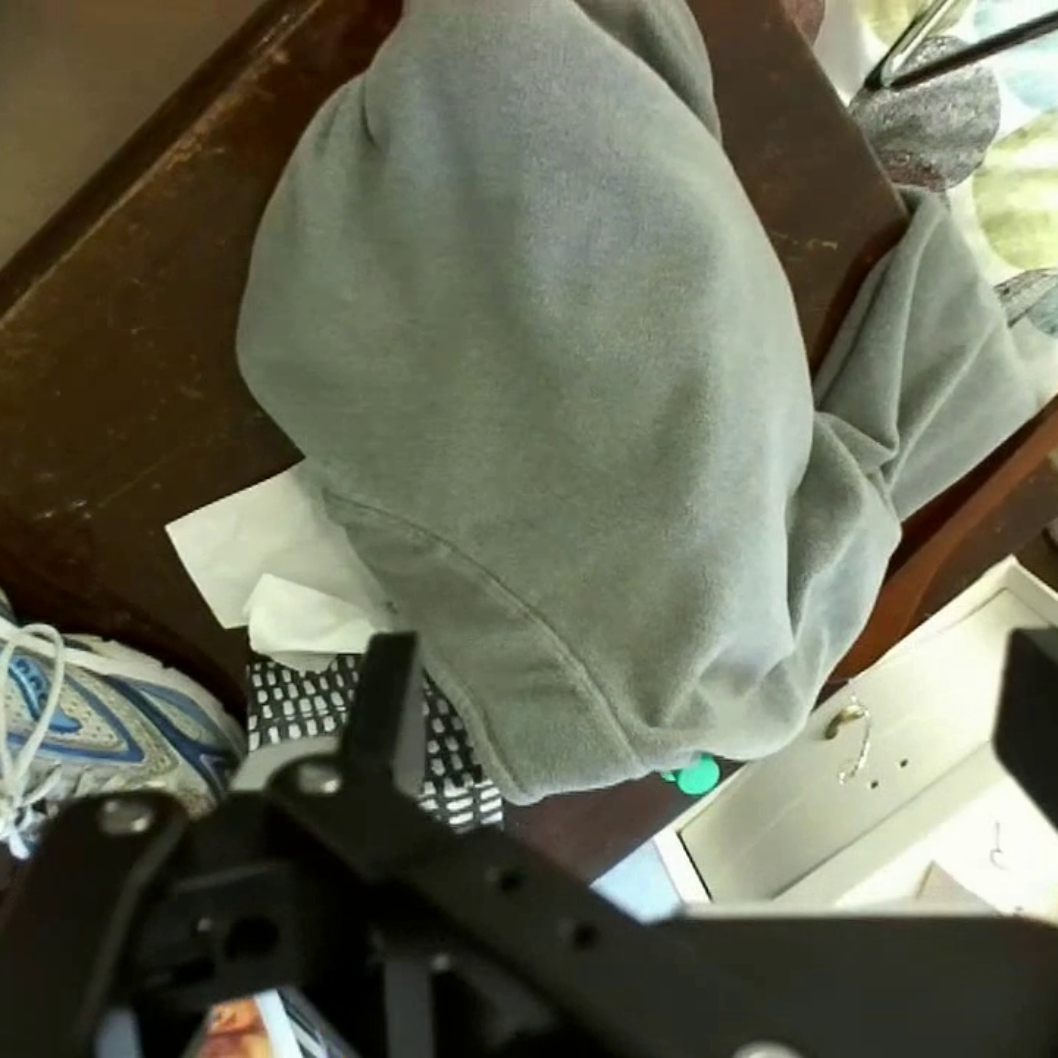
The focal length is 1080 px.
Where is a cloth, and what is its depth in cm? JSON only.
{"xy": [538, 366], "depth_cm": 42.4}
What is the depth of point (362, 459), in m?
0.483
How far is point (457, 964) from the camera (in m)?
0.088
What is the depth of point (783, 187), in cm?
52.9
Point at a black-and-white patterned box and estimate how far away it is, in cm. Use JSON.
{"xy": [301, 701], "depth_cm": 57.5}
